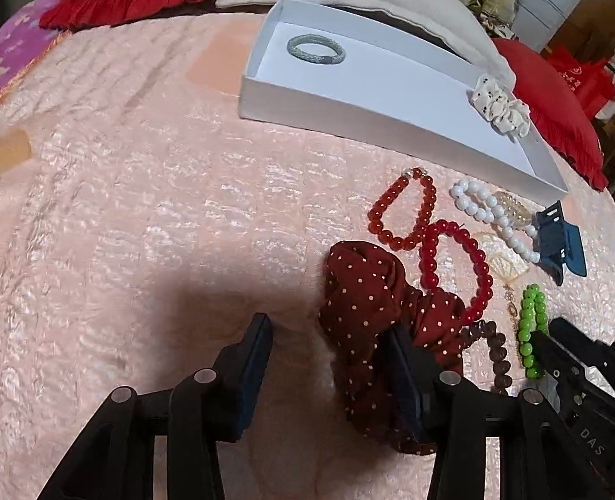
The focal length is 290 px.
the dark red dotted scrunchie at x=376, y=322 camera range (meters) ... 0.107
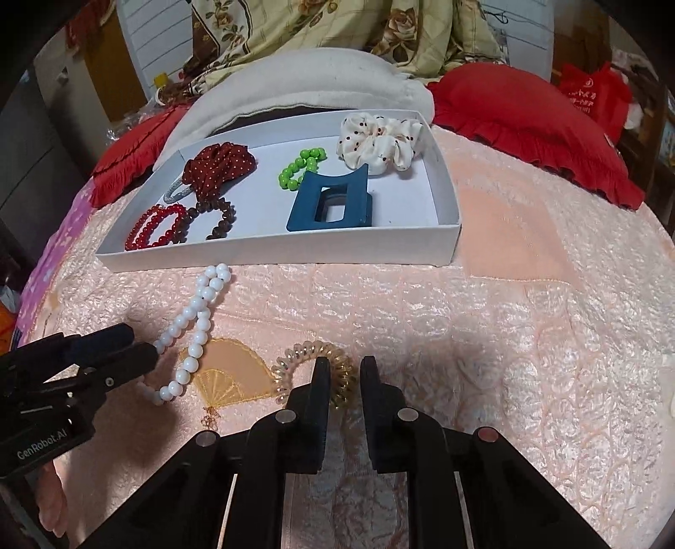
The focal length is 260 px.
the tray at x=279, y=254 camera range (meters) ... 0.160
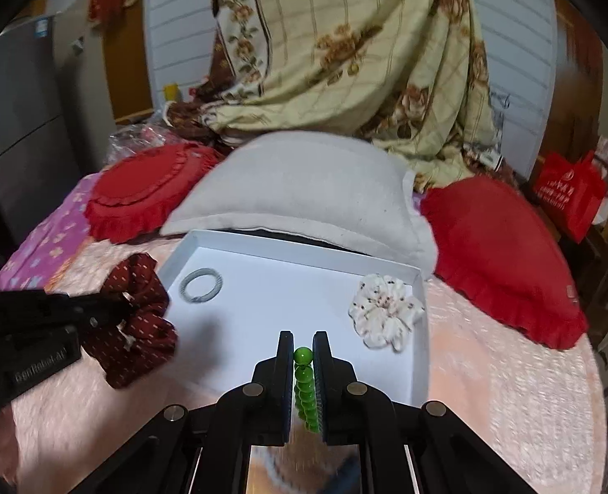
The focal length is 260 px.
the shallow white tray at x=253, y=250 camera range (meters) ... 0.361
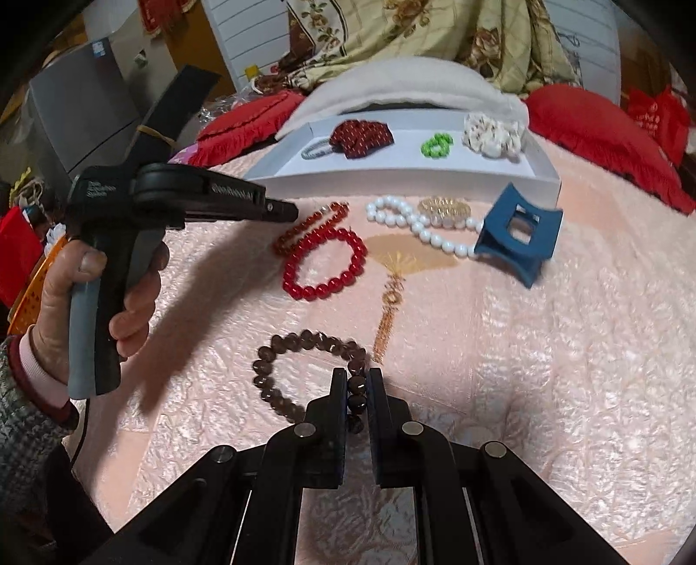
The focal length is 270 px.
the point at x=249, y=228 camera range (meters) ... 0.254
